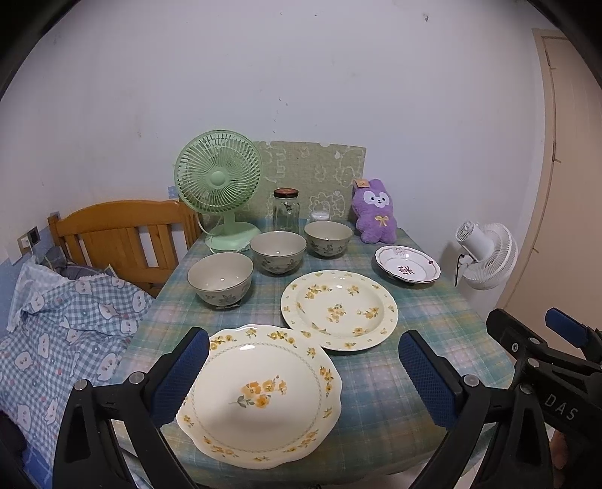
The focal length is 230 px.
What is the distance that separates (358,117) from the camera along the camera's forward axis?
624mm

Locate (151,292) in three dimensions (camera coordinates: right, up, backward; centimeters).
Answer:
(-67.8, -13.3, -86.8)

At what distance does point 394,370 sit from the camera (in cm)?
30.5

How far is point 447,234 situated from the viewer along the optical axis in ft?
2.812

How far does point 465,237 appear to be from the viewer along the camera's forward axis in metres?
0.688

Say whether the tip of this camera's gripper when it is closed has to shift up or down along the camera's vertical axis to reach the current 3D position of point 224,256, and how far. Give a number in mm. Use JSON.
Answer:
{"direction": "up", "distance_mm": 46}

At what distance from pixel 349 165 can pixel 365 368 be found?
0.624 meters

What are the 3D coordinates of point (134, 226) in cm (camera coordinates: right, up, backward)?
(-65.5, 14.0, -71.2)

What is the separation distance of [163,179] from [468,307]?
99.3 centimetres

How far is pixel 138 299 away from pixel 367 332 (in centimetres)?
83.1

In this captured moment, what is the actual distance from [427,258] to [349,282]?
0.862 feet

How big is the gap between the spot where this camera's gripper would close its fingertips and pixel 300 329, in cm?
21.8

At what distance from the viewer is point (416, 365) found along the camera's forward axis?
0.086m

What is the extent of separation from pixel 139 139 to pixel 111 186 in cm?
23.4

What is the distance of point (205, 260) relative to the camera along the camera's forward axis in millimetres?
429

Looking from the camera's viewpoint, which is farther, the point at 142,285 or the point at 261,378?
the point at 142,285

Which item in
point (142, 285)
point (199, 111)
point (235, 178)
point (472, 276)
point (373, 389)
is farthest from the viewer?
point (142, 285)

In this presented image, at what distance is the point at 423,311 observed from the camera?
42.1cm

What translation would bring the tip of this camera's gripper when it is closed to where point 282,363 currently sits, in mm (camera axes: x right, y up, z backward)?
(-30, -110, -176)

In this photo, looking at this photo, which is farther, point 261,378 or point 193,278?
point 193,278

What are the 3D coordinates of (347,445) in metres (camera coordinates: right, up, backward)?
(0.052, -0.218, -0.209)

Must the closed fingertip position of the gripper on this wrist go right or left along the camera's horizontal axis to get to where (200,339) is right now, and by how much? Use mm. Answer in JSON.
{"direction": "left", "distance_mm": 49}

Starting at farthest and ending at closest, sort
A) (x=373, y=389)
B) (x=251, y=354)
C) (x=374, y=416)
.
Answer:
(x=251, y=354) > (x=373, y=389) > (x=374, y=416)

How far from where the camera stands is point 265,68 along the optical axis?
0.522 metres

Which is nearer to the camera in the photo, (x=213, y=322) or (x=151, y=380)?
(x=151, y=380)

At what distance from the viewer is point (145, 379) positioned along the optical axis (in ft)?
0.203

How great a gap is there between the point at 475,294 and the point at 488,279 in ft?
1.858
